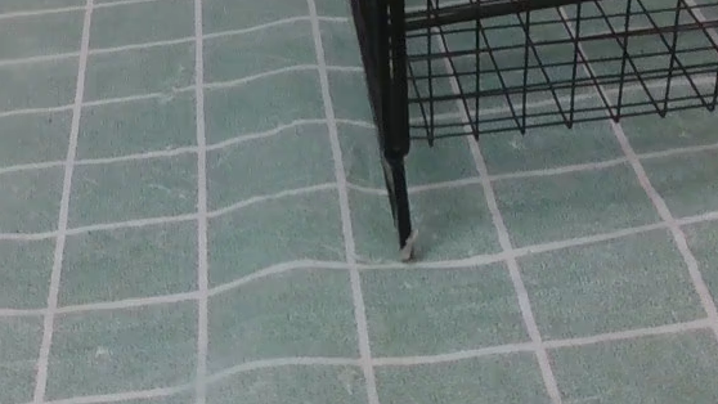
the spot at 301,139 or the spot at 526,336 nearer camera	spot at 526,336
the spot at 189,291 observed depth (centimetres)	35
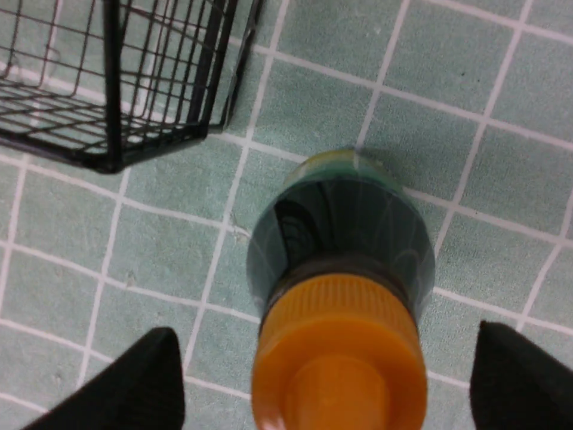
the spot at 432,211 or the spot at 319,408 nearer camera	spot at 319,408
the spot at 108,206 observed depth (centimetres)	26
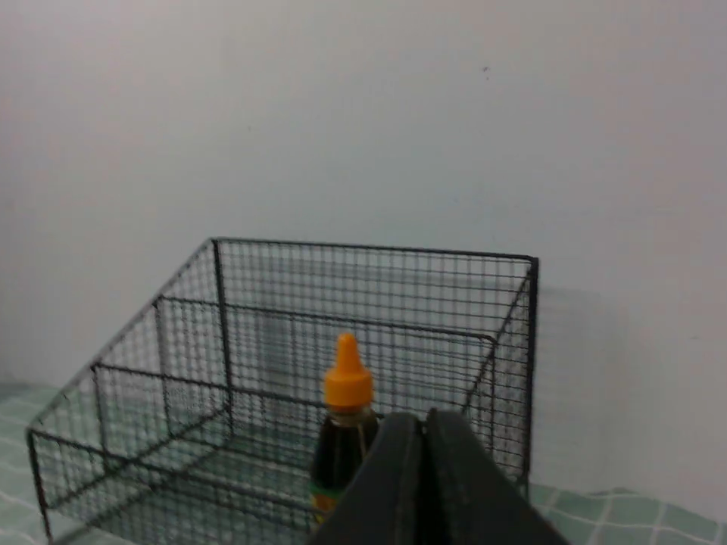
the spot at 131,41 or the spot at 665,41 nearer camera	spot at 665,41
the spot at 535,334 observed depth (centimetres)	58
